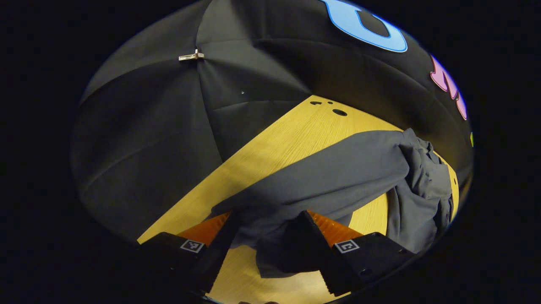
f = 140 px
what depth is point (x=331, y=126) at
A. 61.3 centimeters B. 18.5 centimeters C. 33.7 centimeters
C. 33.7 centimeters
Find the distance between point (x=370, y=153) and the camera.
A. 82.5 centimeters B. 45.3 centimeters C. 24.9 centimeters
C. 24.9 centimeters
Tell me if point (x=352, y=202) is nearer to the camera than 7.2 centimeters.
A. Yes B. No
B. No
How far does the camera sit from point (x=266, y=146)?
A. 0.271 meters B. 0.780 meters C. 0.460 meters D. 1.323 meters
A. 0.271 meters
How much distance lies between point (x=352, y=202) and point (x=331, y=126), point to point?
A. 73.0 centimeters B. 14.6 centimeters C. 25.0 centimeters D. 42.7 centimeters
C. 25.0 centimeters
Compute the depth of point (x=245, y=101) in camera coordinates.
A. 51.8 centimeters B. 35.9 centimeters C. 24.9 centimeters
A. 51.8 centimeters
